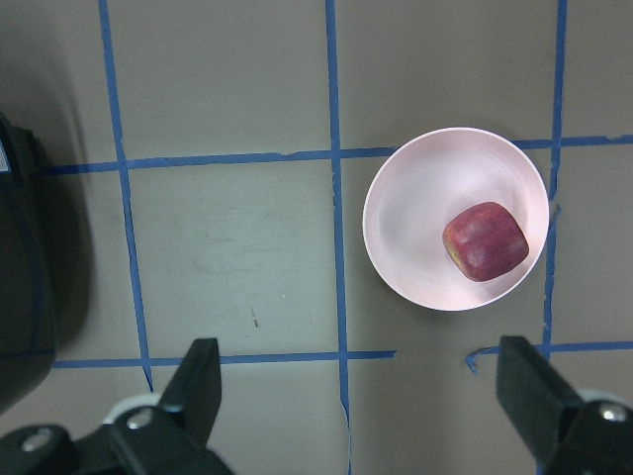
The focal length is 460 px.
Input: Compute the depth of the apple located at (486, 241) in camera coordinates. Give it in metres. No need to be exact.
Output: 0.44 m
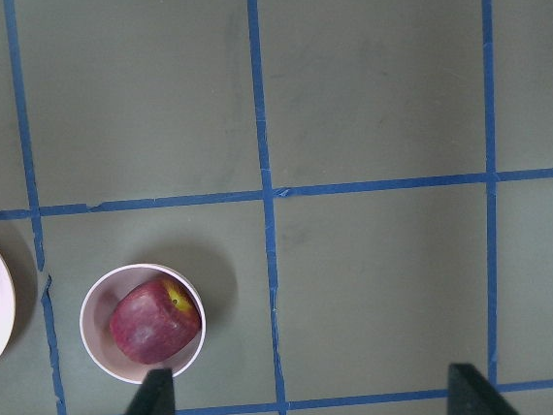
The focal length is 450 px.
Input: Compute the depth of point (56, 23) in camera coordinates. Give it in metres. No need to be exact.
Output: 0.44 m
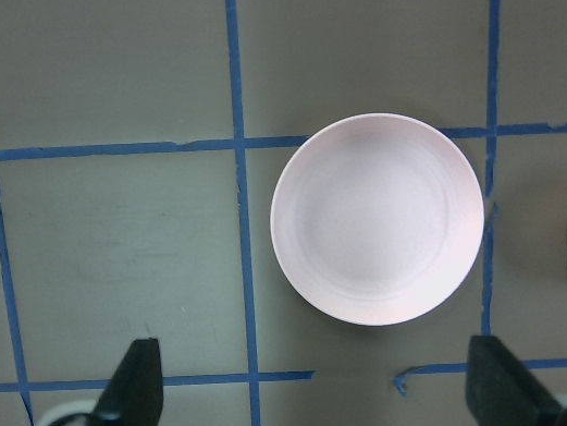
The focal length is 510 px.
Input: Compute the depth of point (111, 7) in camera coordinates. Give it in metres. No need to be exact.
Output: 0.46 m
